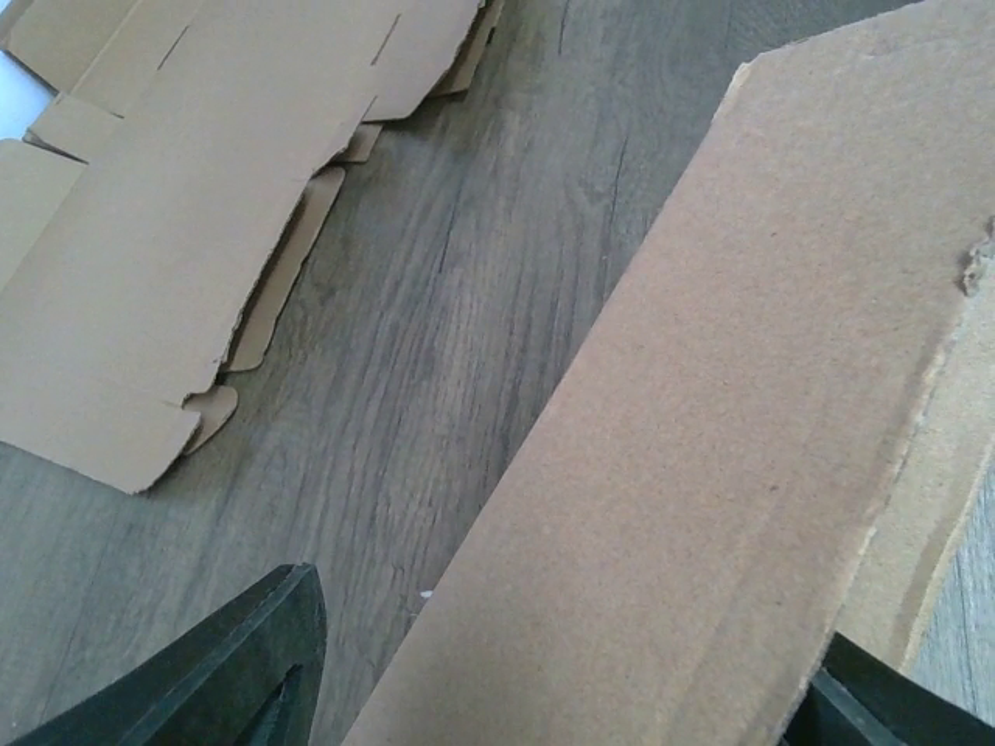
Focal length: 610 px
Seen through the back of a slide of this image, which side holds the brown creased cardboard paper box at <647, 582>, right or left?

left

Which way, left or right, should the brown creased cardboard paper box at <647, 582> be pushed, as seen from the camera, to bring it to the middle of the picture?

left

